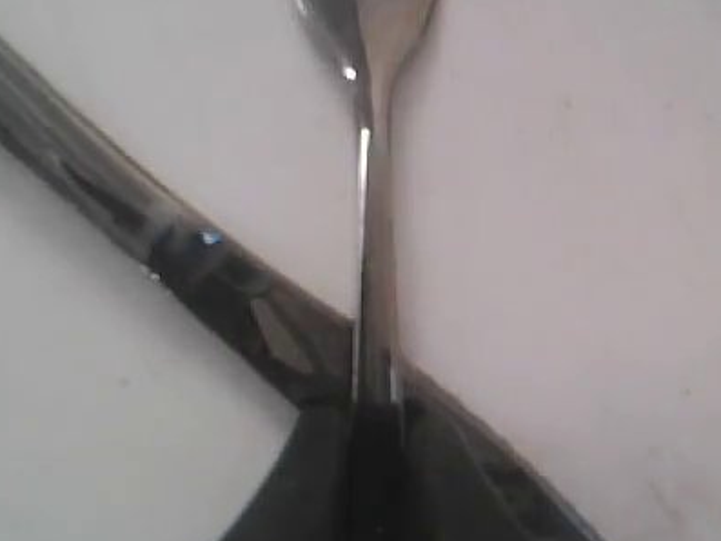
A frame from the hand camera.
Q1. how far between the fork located at 365,4 and pixel 678,523
Tell me briefly.
A1. Somewhere around 9.0 cm.

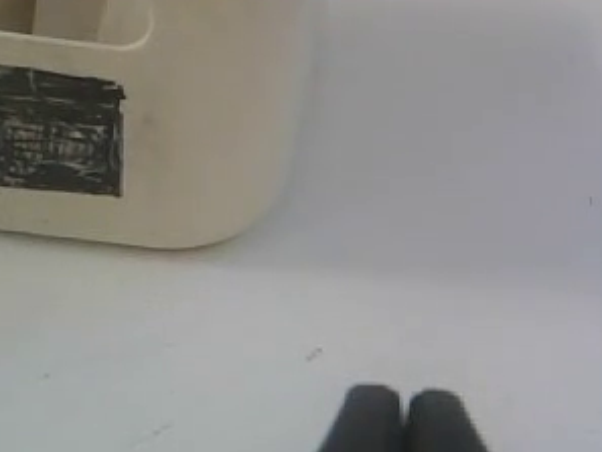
Q2. how far between pixel 576,359 and pixel 130,108
Tell me briefly.
A2. Somewhere around 18.6 cm.

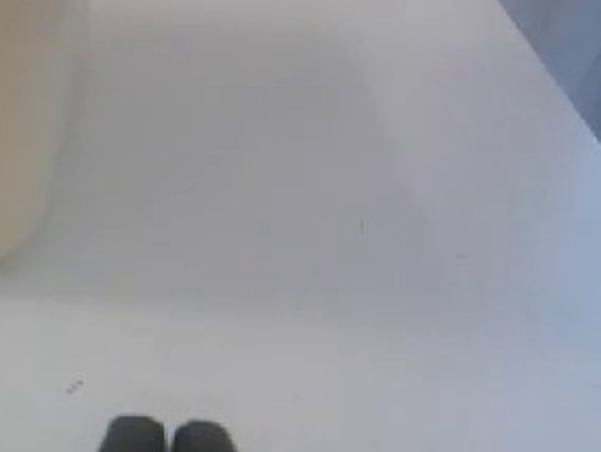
Q3. how far between pixel 389,45 and pixel 394,106
Tell me briefly.
A3. Somewhere around 7.5 cm.

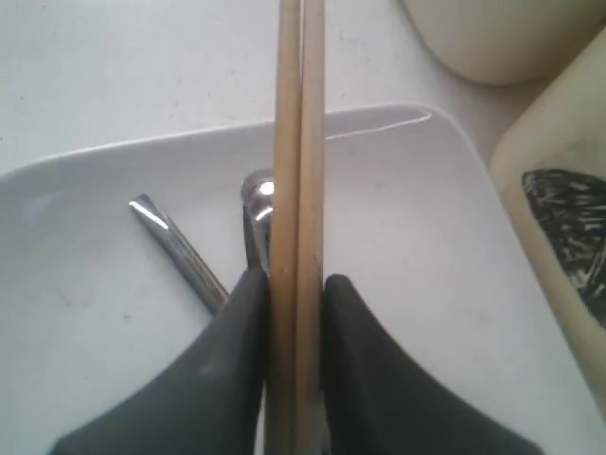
Q4. how far between the chopsticks located at 298,142 and the steel handle located at 181,250
Tell me briefly.
A4. Somewhere around 10.2 cm.

